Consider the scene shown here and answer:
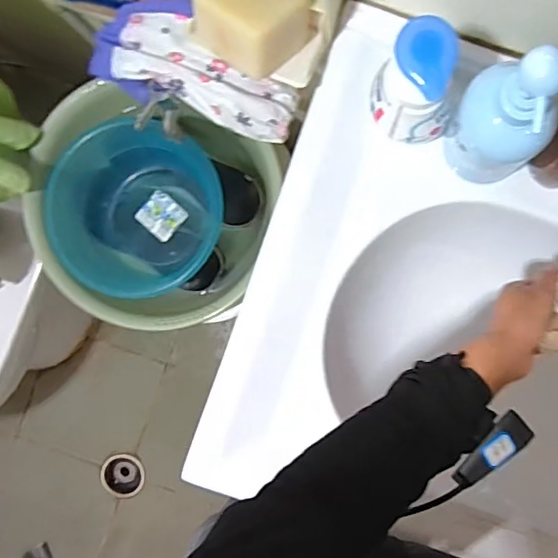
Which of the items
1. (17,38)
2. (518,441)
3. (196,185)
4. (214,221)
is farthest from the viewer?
(17,38)

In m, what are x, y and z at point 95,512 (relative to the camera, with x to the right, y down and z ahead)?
(-0.484, 0.634, 1.492)

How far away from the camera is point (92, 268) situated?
80.2 centimetres

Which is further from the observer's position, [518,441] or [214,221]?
[214,221]

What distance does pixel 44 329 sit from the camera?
1.393m

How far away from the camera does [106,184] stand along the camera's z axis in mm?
872

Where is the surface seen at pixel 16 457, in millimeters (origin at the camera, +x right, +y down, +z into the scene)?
(-678, 476, 1500)

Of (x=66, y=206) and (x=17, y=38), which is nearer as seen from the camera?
(x=66, y=206)

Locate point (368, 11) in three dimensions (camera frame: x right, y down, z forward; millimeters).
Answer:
(86, -250, 503)

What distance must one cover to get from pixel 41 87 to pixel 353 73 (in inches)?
42.24

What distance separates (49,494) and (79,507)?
8.6cm

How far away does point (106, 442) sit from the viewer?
1492 millimetres

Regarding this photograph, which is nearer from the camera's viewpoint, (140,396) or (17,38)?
(17,38)

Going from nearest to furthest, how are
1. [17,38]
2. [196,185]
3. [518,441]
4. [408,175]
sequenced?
[518,441] → [408,175] → [196,185] → [17,38]

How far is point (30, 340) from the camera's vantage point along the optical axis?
1.086 metres

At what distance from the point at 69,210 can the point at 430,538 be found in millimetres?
635

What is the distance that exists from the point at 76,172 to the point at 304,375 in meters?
0.482

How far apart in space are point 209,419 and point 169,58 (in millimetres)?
390

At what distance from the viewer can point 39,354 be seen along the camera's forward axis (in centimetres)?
142.8

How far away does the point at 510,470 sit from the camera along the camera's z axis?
0.556 meters

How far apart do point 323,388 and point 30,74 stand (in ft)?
3.808

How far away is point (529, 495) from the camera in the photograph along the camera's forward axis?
0.544m

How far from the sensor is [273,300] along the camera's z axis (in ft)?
1.709
